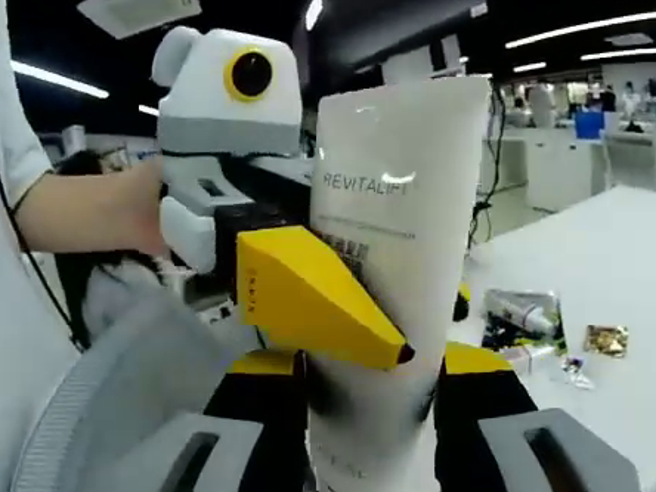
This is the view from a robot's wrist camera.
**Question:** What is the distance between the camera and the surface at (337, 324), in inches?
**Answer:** It's 2.7 in away.

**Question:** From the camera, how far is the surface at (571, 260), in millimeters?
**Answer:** About 470 mm.

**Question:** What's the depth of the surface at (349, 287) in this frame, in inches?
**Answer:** 2.8 in or so.

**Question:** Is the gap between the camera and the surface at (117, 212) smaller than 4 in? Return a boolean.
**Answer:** false

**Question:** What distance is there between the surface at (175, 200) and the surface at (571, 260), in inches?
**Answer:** Close to 25.0 in.

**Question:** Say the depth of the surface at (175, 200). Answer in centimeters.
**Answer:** It's about 10.4 cm away.

